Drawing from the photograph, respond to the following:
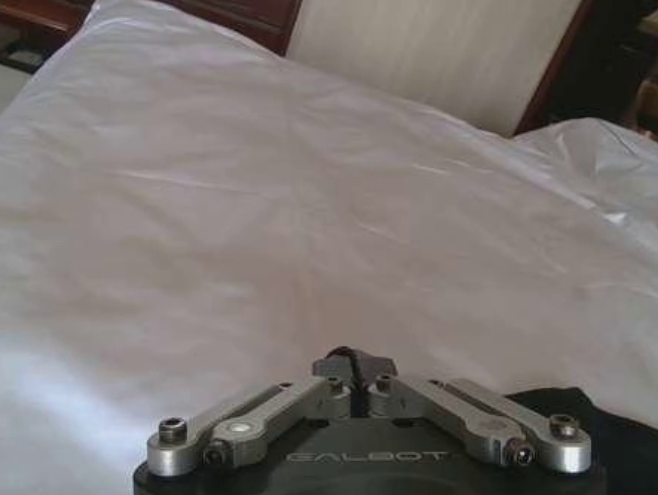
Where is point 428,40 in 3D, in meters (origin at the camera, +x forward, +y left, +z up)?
(3.259, -0.556, 1.155)

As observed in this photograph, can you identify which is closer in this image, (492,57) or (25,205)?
(25,205)

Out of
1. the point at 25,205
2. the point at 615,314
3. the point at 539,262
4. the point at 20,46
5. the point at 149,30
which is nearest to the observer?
the point at 25,205

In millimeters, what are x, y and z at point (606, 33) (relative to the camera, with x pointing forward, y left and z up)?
(3207, -1527, 1177)

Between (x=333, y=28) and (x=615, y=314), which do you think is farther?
(x=333, y=28)

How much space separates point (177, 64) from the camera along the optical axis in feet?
3.048

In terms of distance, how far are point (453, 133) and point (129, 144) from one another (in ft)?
2.716

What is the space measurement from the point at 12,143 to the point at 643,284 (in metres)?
0.749

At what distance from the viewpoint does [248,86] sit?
937 mm

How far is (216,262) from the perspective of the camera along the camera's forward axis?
0.456m

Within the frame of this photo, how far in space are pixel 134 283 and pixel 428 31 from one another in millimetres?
3167

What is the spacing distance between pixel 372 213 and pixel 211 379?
358mm

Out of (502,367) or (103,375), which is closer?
(103,375)

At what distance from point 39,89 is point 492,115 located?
319.4 cm

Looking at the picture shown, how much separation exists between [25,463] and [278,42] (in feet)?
8.696

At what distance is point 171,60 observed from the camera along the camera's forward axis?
3.056ft

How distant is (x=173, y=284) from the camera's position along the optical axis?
0.409 m

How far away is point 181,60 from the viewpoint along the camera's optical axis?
0.951 m

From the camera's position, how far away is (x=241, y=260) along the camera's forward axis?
47.1 centimetres

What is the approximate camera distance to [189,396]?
1.058ft

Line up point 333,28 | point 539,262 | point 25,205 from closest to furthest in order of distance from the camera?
point 25,205, point 539,262, point 333,28

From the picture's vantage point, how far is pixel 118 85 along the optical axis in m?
0.760

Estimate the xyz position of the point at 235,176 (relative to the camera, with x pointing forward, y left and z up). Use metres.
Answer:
(0.611, 0.098, 0.075)
